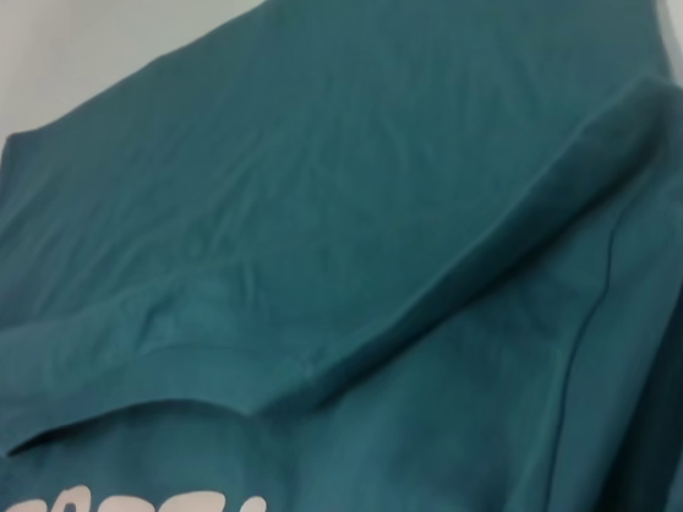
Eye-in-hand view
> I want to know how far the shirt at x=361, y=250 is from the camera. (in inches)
It's 13.2 in away.
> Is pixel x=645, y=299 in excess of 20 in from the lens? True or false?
False.
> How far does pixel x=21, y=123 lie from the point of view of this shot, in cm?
It's 71.9 cm away.
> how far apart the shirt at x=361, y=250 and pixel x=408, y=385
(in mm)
That's roughly 80 mm.
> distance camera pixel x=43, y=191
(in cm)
Approximately 58.9 cm.
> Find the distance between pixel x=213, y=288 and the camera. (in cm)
I'd say 38.5 cm.
